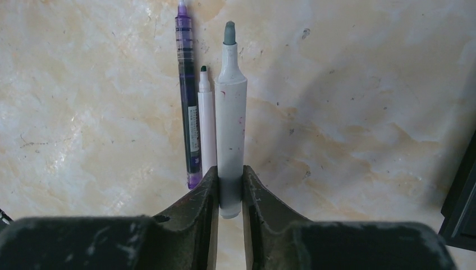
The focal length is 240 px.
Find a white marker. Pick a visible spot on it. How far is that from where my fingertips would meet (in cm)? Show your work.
Where the fingertips would meet: pixel (231, 170), depth ≈ 14.9 cm
White marker: pixel (230, 81), depth ≈ 9.2 cm
Ahead = object depth - fingertip depth = 9.2 - 14.9 = -5.7 cm
Right of the fingertips ≈ 0.1 cm
Down from the fingertips ≈ -4.1 cm
Distance = √(ahead² + right² + down²) = √((-5.7)² + 0.1² + (-4.1)²) = 7.0 cm
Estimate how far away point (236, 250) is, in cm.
18.6
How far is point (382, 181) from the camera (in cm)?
14.6
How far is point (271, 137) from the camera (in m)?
0.154
